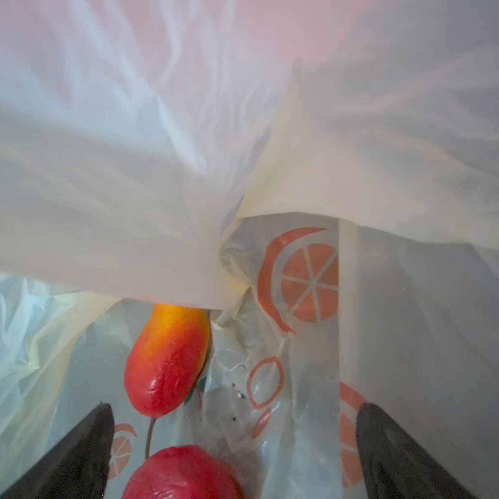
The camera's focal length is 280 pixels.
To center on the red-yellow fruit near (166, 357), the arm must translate left.
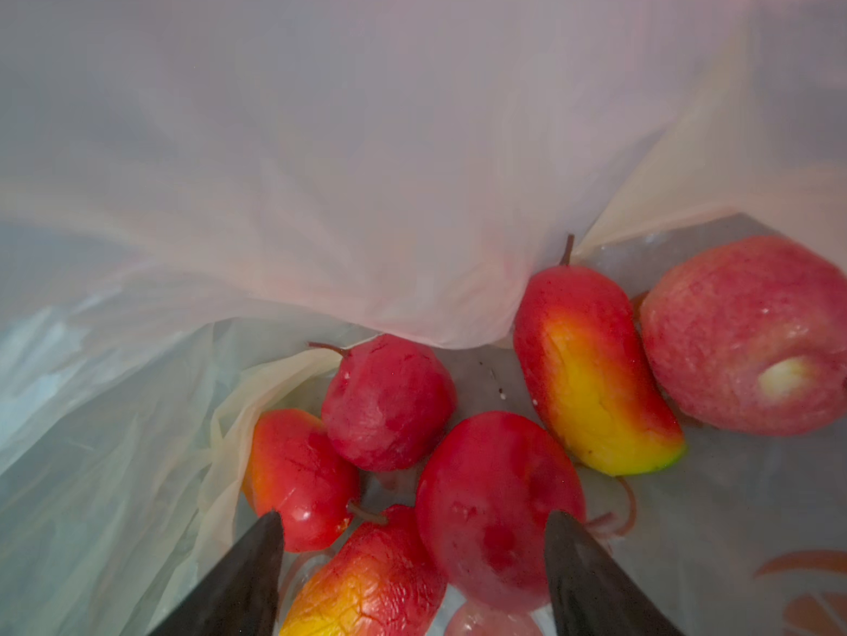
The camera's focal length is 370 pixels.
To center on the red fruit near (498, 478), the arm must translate right.
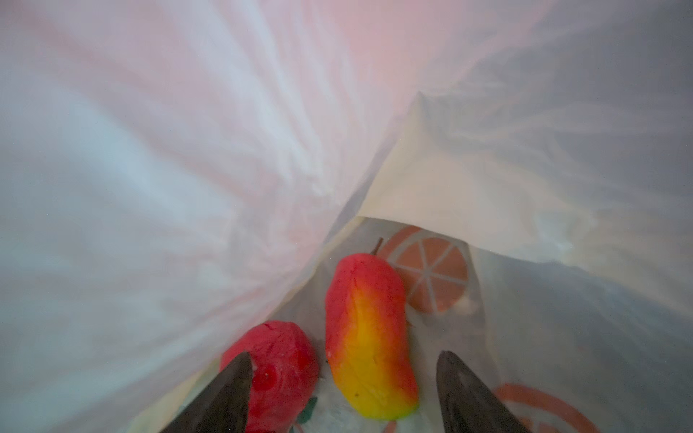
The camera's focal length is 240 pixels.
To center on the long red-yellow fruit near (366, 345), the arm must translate right.
